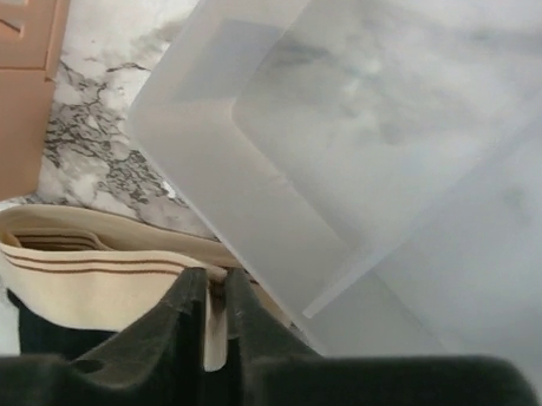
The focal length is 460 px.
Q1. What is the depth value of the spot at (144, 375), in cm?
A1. 6.1 centimetres

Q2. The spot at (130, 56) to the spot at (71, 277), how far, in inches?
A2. 3.7 inches

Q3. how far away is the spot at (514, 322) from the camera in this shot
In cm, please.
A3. 15.0 centimetres

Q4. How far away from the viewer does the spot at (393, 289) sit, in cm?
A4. 16.4 centimetres

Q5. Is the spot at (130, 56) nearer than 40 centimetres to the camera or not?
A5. Yes

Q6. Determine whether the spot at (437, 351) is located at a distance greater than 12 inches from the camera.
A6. No

